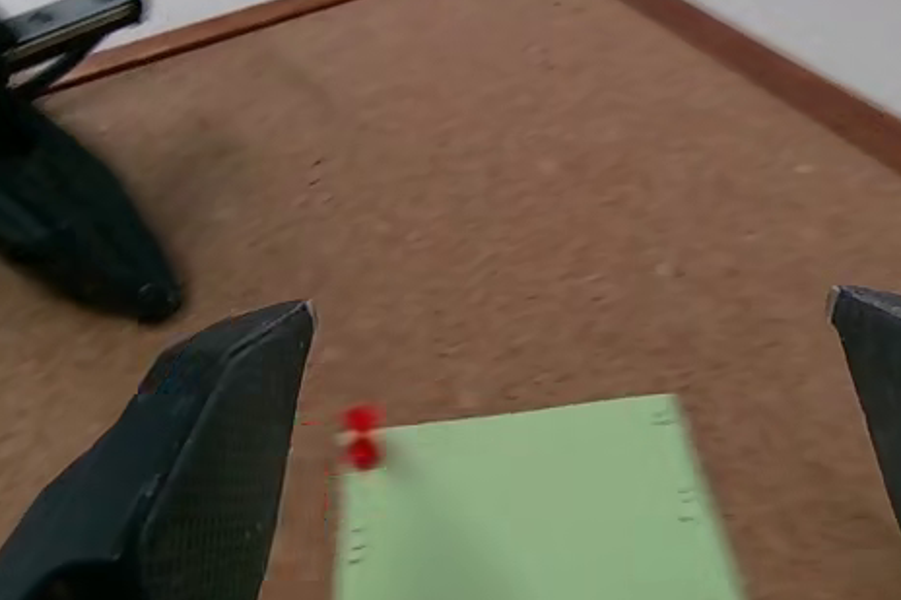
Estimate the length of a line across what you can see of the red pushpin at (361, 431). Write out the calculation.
Physical span ~ 1.3 cm
Opposite edges: (360, 406), (364, 468)
Span in pixels = sqrt((364 - 360)**2 + (468 - 406)**2) = 62 px
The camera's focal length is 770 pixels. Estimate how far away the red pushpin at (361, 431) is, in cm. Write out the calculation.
Depth = focal length * physical span / span in pixels = 770 * 1.3 / 62 = 16.1 cm
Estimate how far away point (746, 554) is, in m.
0.139
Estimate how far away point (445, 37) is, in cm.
28.9
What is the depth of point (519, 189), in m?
0.219
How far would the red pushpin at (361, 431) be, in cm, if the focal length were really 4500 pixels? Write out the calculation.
Depth = focal length * physical span / span in pixels = 4500 * 1.3 / 62 = 94.4 cm
